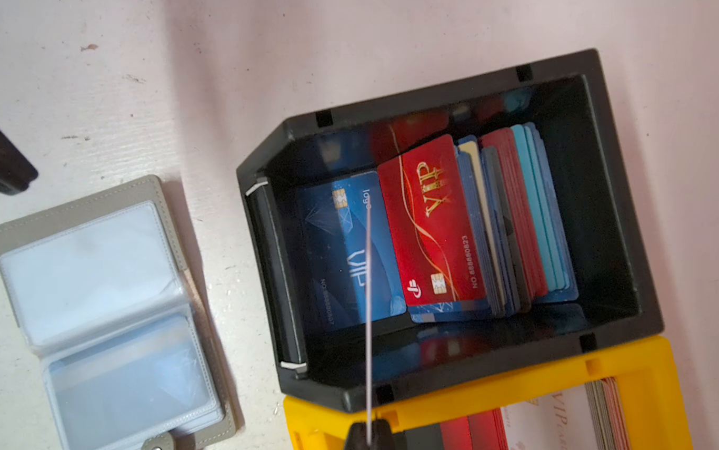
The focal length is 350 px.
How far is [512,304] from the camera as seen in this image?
0.187m

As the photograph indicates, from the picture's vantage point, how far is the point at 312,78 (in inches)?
9.38

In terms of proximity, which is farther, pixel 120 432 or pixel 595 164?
pixel 120 432

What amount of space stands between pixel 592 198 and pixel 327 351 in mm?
164

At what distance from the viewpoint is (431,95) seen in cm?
16.0

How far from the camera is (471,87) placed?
16.0 centimetres

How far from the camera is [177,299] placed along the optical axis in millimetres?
220

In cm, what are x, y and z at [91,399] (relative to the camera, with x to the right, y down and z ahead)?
(-16.0, 9.8, 21.5)

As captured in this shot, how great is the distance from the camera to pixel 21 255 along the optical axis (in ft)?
0.728

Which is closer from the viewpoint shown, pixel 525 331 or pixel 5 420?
pixel 525 331

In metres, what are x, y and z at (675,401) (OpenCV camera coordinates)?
(0.139, 0.072, 0.147)

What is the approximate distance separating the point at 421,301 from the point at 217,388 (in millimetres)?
135

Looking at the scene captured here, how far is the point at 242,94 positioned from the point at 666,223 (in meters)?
0.295

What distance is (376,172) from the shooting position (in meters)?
0.227

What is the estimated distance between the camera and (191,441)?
22.0 centimetres

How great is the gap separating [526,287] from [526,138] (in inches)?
3.00

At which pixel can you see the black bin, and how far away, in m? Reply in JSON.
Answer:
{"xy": [611, 230], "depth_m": 0.158}

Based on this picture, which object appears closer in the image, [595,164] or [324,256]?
[595,164]
